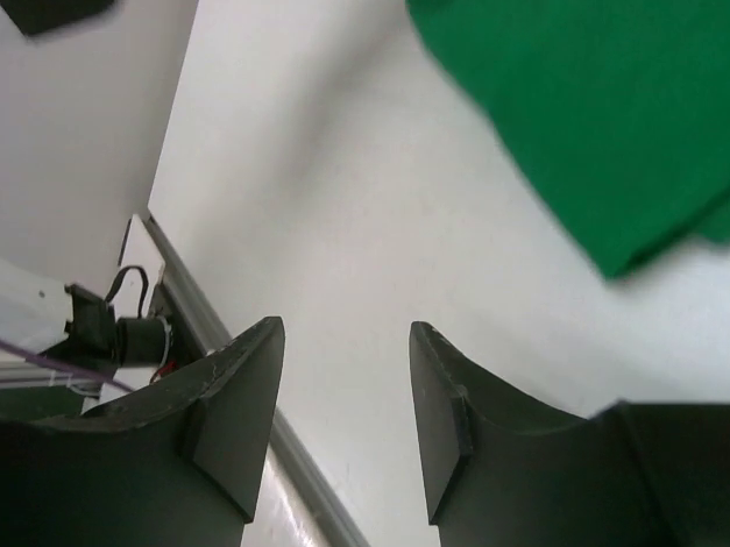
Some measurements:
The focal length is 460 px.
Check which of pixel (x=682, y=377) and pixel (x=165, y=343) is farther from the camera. Pixel (x=165, y=343).
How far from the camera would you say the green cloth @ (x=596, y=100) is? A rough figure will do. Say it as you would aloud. Two hundred nine millimetres.
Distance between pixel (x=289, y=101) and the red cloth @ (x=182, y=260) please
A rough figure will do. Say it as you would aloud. No red cloth visible.
